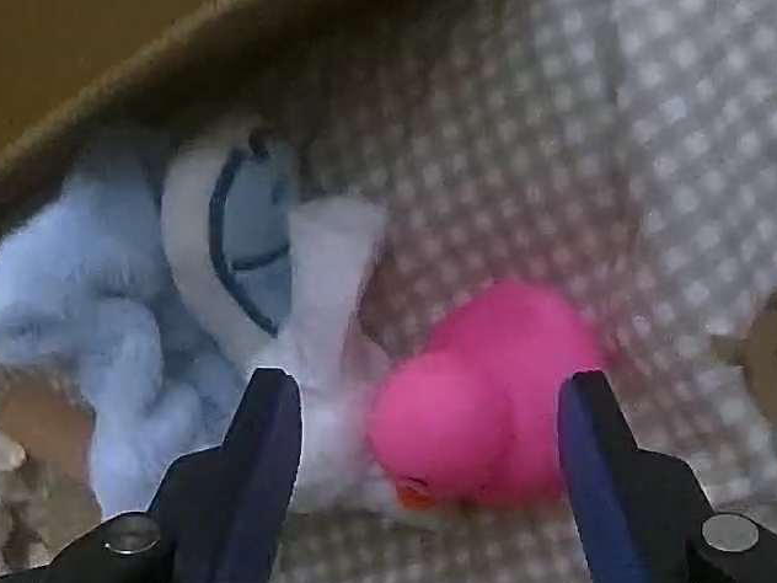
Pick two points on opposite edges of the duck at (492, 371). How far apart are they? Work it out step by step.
Real span ≈ 4.8 cm
Opposite edges: (446, 504), (523, 283)
Apparent span = √((523 − 446)² + (504 − 283)²) = 234 px
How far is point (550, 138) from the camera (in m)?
0.159
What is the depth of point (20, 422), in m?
0.226
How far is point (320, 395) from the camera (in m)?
0.155
